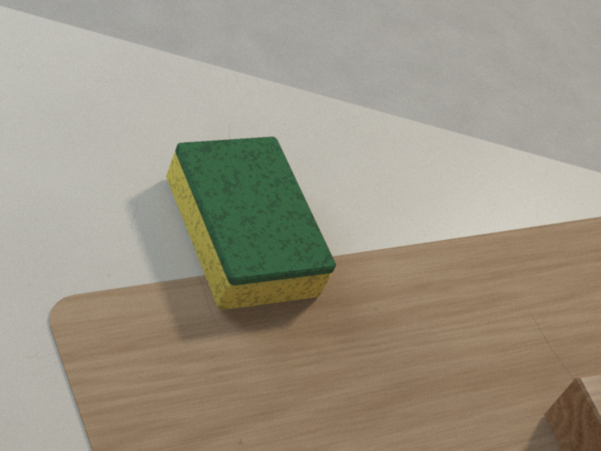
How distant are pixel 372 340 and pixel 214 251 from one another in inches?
3.59

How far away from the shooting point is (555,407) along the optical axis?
60.7 centimetres

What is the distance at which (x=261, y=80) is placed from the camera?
71.4 centimetres

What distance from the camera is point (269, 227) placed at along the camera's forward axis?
603mm

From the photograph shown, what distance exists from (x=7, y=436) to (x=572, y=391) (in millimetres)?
265

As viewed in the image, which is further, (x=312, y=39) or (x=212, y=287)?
(x=312, y=39)

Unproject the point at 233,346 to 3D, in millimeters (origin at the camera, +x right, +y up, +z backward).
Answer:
(-32, -57, -584)

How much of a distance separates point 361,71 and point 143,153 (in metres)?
1.238

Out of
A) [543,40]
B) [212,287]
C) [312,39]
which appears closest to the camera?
[212,287]

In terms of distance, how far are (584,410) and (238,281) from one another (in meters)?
0.175

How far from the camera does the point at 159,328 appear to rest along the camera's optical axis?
577 millimetres

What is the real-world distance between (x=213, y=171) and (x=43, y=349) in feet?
0.415

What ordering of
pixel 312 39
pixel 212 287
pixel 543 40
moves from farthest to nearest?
pixel 543 40
pixel 312 39
pixel 212 287

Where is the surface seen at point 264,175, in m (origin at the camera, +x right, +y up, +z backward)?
(-0.018, 0.025, -0.625)

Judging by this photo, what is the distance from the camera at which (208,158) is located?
620mm

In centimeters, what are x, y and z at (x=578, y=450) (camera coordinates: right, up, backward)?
(13.3, -10.8, -59.3)

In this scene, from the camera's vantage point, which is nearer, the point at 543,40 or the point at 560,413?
the point at 560,413

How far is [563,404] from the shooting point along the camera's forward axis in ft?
1.971

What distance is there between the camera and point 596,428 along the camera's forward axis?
0.580 meters

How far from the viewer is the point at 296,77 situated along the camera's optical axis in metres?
1.803

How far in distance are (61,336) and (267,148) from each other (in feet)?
0.496

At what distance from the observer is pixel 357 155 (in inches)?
27.49

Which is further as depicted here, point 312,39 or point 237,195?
point 312,39
